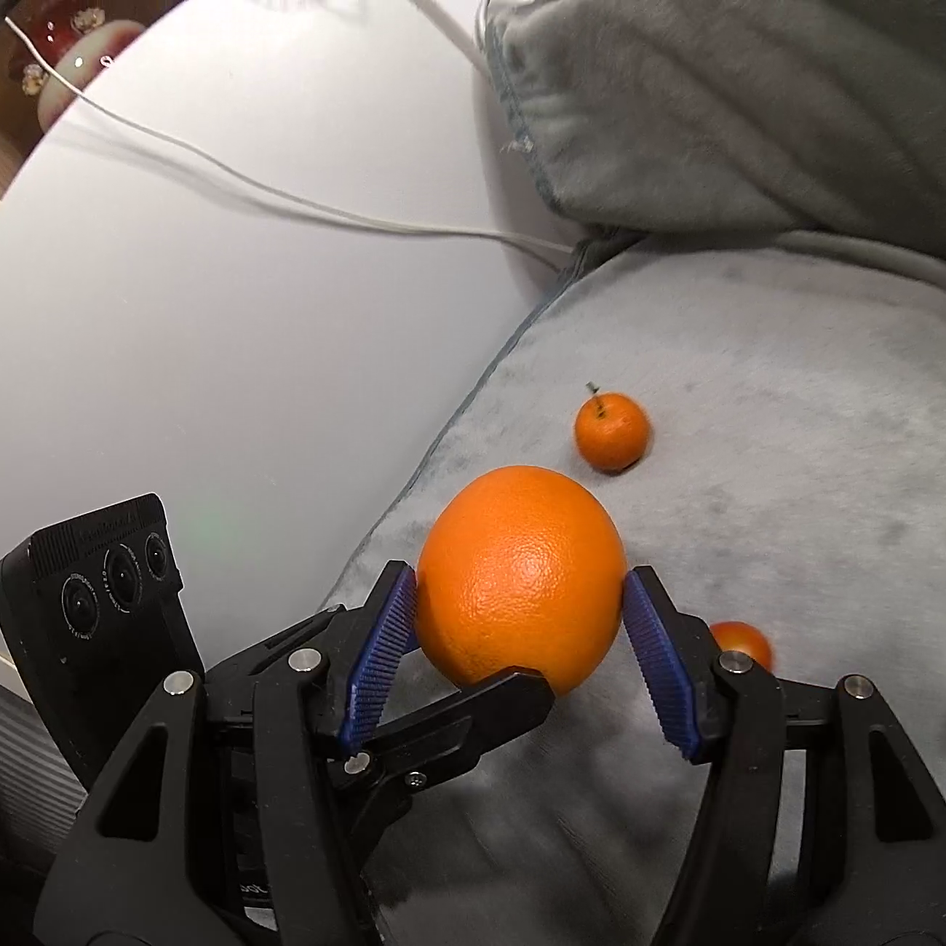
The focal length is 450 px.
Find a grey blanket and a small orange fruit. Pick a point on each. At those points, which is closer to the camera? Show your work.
Grey blanket: pixel (865, 477), depth ≈ 13.7 cm
Small orange fruit: pixel (610, 428), depth ≈ 20.3 cm
Depths: 13.7 < 20.3
Answer: grey blanket
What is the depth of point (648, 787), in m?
0.125
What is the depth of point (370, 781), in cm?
7.6
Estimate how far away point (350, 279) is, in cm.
26.3
